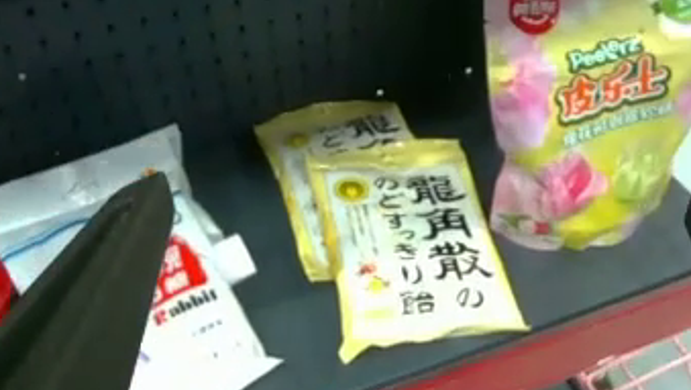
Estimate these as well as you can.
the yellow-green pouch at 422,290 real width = 0.12 m
